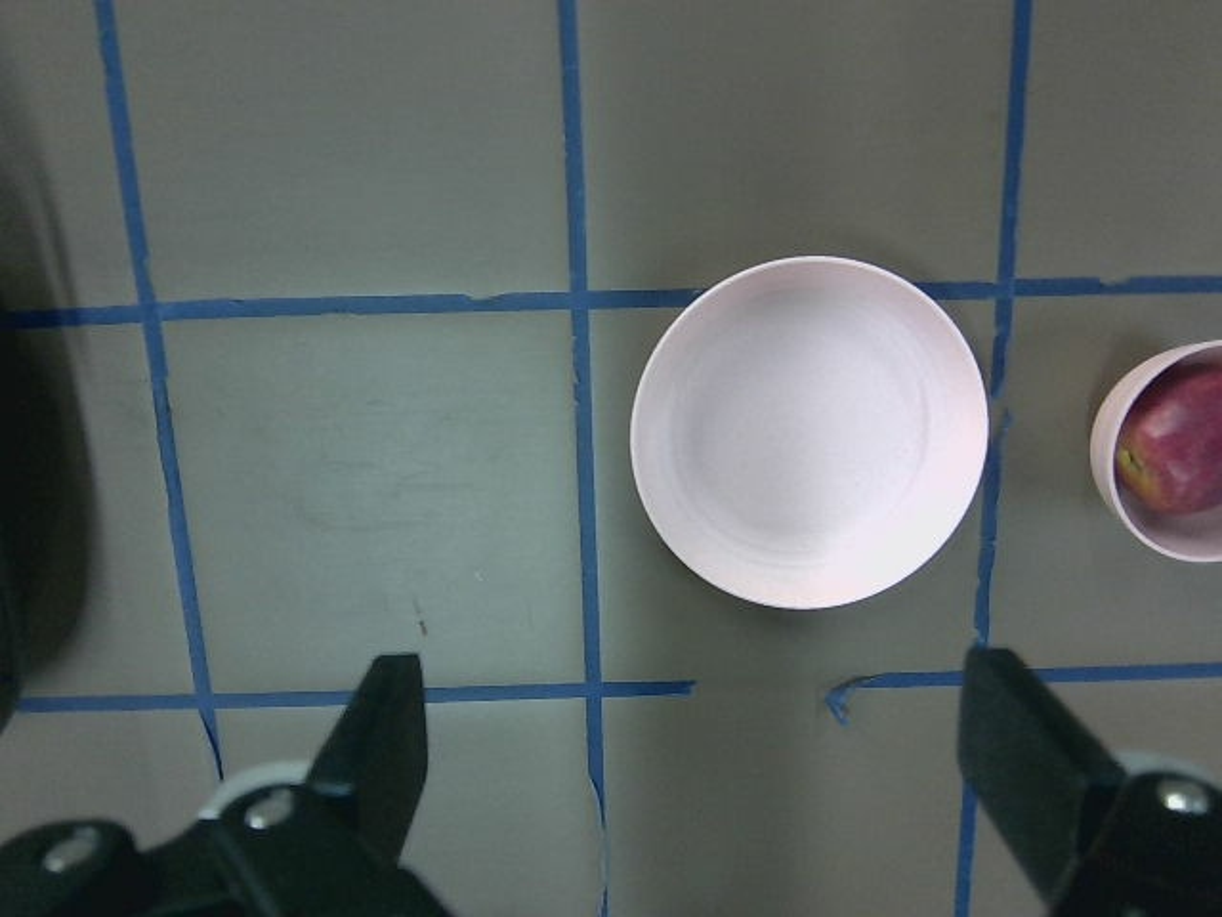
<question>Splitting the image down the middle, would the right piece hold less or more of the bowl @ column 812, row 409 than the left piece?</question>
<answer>More.</answer>
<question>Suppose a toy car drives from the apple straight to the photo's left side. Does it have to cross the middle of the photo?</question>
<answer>Yes.</answer>
